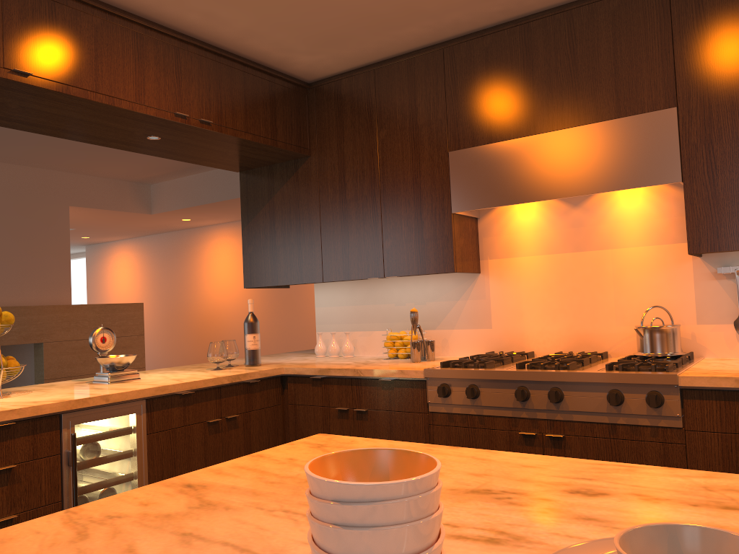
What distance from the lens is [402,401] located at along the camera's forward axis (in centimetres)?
304

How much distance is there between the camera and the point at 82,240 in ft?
36.6

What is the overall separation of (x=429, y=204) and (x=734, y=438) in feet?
5.74

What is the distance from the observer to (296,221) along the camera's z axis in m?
3.89

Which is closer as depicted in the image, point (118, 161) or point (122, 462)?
point (122, 462)

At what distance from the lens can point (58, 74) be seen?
2.56 m

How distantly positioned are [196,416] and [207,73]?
1.68 metres

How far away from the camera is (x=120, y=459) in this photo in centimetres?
266

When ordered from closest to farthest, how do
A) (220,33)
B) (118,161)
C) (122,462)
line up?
(122,462) < (220,33) < (118,161)

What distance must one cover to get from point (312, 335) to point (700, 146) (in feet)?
21.9

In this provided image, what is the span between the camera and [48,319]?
23.6 ft

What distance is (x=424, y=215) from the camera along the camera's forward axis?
338cm

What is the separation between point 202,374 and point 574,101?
224 centimetres

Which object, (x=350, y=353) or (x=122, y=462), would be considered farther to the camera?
(x=350, y=353)

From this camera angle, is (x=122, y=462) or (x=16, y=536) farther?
(x=122, y=462)

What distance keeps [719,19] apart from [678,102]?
0.35m

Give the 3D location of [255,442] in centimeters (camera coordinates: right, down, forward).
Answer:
(-59, 85, 328)

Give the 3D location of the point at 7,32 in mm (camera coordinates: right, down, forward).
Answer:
(-1360, -918, 2405)

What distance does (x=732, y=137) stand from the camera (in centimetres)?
257

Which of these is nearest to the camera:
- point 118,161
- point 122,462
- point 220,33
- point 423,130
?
point 122,462

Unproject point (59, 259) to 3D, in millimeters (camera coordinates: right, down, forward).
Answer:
(-3659, -209, 7556)

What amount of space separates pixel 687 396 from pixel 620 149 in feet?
3.62

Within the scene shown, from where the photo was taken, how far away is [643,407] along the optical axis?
95.1 inches
